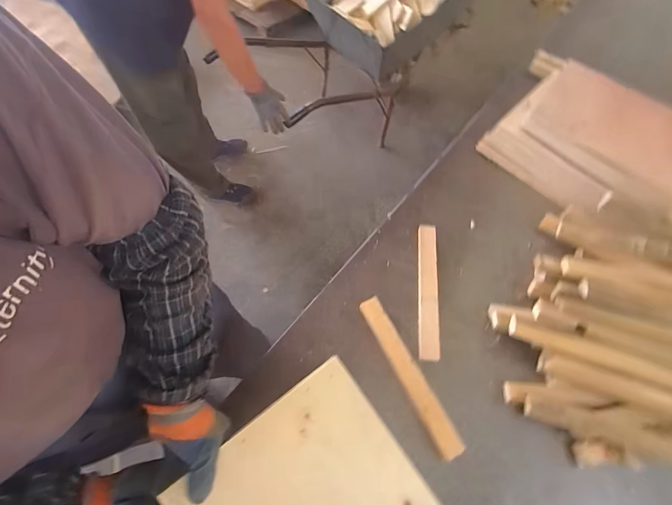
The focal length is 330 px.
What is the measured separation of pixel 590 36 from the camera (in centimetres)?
149.1

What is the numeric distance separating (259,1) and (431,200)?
214.3 cm

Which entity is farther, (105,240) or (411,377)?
(411,377)

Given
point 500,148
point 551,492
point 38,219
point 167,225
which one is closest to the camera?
point 38,219

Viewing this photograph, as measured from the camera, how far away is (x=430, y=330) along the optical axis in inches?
24.48

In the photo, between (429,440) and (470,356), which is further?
(470,356)

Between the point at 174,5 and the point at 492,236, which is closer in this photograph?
the point at 492,236

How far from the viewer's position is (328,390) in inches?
19.34

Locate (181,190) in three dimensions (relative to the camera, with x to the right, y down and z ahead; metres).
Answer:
(-0.167, -0.066, 0.354)

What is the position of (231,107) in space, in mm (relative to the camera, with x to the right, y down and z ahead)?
(-557, -769, 1751)

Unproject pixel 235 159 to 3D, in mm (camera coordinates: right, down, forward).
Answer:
(-537, -492, 1747)

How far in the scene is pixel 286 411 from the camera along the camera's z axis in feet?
1.566

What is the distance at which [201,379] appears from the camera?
39.7cm

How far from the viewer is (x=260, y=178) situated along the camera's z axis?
68.84 inches

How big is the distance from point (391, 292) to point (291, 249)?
3.180 ft

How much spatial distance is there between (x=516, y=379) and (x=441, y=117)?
1.769 meters

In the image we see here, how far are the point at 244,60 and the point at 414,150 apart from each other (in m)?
1.254

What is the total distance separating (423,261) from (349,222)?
98.6 centimetres

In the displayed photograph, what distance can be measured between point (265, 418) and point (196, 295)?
211mm

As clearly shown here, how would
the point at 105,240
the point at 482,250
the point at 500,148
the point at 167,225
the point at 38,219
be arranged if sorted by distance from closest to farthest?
the point at 38,219, the point at 105,240, the point at 167,225, the point at 482,250, the point at 500,148

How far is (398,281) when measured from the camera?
67.3 centimetres

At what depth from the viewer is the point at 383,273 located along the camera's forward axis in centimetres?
68.9

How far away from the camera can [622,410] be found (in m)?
0.561
